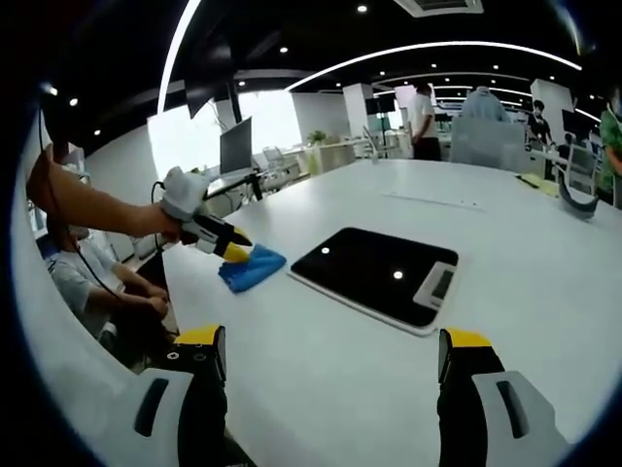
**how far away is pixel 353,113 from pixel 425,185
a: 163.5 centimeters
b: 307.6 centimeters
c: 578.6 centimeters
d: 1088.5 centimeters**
c

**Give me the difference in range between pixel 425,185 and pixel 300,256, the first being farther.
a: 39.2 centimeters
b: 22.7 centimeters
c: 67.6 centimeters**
b

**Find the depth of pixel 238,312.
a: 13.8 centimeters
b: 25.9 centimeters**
b

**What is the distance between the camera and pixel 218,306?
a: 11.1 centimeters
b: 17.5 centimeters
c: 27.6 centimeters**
c

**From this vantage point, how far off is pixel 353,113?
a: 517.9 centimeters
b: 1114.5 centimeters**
a

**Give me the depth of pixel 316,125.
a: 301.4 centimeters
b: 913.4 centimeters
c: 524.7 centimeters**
c

